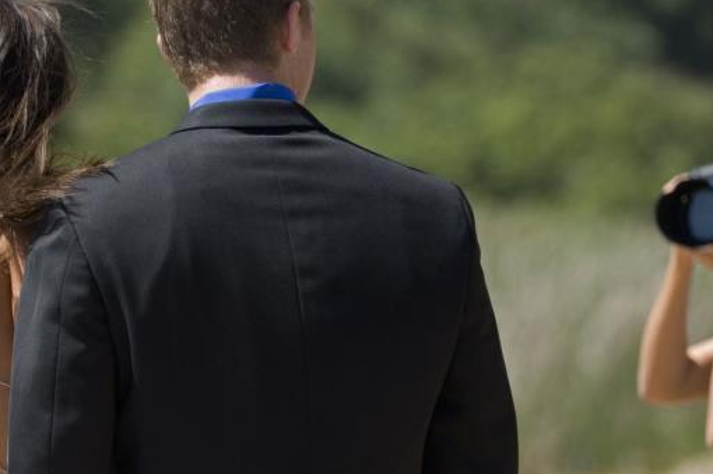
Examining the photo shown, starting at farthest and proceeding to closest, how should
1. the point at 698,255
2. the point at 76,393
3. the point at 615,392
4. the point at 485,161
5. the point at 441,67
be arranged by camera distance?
the point at 441,67 → the point at 485,161 → the point at 615,392 → the point at 698,255 → the point at 76,393

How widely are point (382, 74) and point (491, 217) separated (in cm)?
2874

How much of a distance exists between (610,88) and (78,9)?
59.9 meters

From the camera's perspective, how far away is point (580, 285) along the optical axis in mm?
33253

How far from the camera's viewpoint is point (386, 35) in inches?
2939

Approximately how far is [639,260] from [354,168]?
29.5m

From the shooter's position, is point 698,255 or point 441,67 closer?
point 698,255

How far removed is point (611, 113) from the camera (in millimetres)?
62355

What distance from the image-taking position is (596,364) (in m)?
31.9

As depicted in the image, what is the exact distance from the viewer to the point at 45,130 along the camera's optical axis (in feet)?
17.7

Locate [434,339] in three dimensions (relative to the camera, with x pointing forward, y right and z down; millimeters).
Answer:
(5119, 94, 123)

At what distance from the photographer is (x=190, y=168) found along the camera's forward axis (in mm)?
5042

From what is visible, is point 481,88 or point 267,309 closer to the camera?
point 267,309

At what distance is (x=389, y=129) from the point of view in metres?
63.1

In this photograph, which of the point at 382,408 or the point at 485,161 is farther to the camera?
the point at 485,161

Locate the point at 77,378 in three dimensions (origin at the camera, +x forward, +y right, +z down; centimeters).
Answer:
(491, -32, 16)

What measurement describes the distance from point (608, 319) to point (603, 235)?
5.86 meters

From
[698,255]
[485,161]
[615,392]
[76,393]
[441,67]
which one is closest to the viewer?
[76,393]

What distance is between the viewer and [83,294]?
4951mm

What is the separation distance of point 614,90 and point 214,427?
60.2m

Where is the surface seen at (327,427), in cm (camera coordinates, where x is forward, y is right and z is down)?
(502, -3, 23)

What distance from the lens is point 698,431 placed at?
32.0 meters

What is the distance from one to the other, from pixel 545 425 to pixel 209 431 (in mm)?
26852
